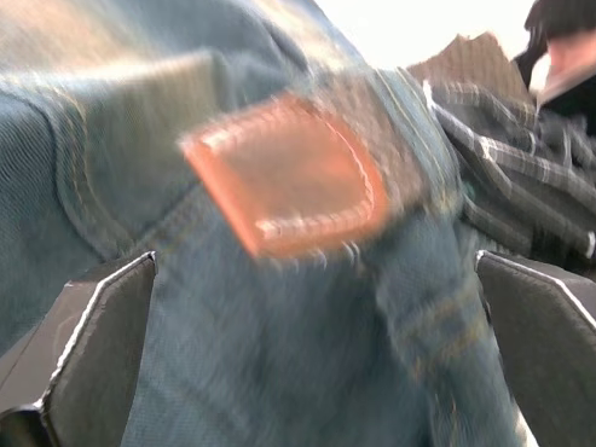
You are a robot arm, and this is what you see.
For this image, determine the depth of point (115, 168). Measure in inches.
6.0 in

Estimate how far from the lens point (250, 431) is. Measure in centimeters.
13.6 cm

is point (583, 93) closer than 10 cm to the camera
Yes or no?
No

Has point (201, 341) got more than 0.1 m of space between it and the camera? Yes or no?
Yes

